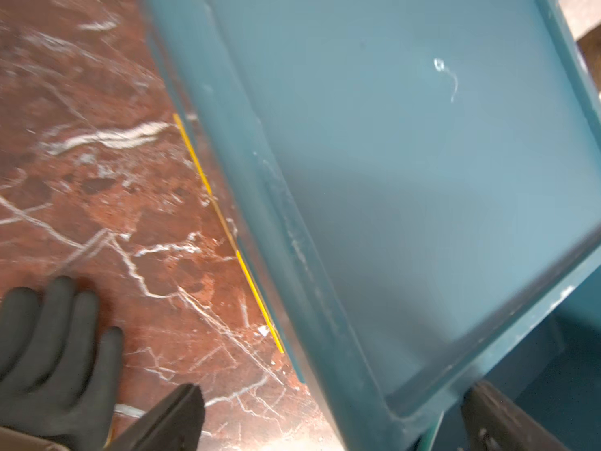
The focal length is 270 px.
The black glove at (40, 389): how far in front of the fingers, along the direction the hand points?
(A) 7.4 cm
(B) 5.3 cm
(A) 7.4 cm
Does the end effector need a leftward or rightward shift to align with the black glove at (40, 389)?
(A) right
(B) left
(B) left
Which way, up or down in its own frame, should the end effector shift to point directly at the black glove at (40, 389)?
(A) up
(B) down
(B) down
